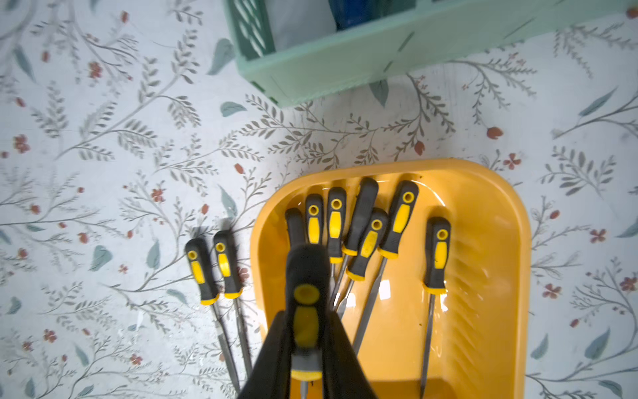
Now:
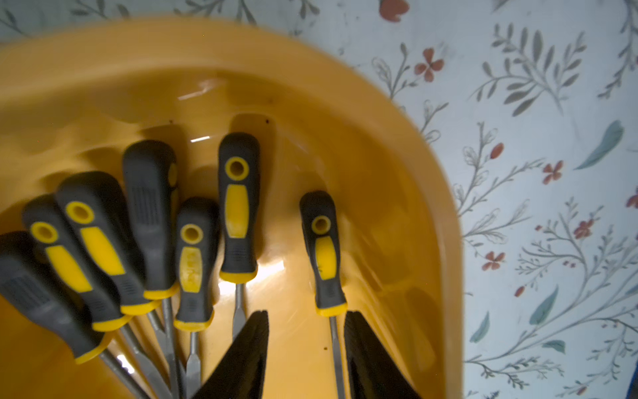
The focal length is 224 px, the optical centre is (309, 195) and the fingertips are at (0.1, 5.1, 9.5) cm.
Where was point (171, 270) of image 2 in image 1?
[359, 241]
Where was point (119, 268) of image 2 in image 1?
[338, 234]
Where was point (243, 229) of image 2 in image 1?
[401, 228]
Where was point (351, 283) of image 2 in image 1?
[448, 279]
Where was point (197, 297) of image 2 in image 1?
[364, 261]
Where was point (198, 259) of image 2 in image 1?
[375, 238]
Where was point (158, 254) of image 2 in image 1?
[358, 231]
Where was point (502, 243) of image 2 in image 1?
[559, 279]
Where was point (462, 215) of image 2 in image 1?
[531, 251]
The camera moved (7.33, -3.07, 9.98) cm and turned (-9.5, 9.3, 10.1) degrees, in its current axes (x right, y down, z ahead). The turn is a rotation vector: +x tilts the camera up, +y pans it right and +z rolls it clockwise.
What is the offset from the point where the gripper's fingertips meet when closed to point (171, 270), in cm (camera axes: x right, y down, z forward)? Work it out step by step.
Match in image 1: (359, 241)
Lens distortion: small
Without the rotation = (359, 241) rotated by (9.5, -9.3, -10.1) degrees = (325, 197)
Shift in x = 325 - 171 = 154 px
Pixels from centre = 325 - 309 = 16 px
Depth = (focal length * move right - pixels from centre * move ahead) / shift = (224 * 7.33 - 16 * 9.98) / 154 = (1641.92 - 159.68) / 154 = 1482.24 / 154 = 9.6 cm
Right of the camera ≈ -5.9 cm
Down from the camera ≈ 3.0 cm
Offset = (right, down, depth) - fingertips = (-5.9, 3.0, 9.6) - (0.1, 5.1, 9.5) = (-6.0, -2.1, 0.1) cm
Would closing now pinch that exact spot? no
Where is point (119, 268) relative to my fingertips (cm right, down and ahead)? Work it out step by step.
Match in image 1: (338, 234)
Lens distortion: small
Without the rotation = (338, 234) rotated by (9.5, -9.3, -10.1) degrees = (304, 194)
Shift in x = 304 - 119 = 185 px
Pixels from centre = 304 - 309 = -5 px
Depth = (focal length * move right - pixels from centre * move ahead) / shift = (224 * 7.33 - (-5) * 9.98) / 185 = (1641.92 - (-49.9)) / 185 = 1691.82 / 185 = 9.1 cm
Right of the camera ≈ -7.7 cm
Down from the camera ≈ 2.8 cm
Offset = (right, down, depth) - fingertips = (-7.7, 2.8, 9.1) - (0.1, 5.1, 9.5) = (-7.8, -2.3, -0.4) cm
Would closing now pinch that exact spot? no
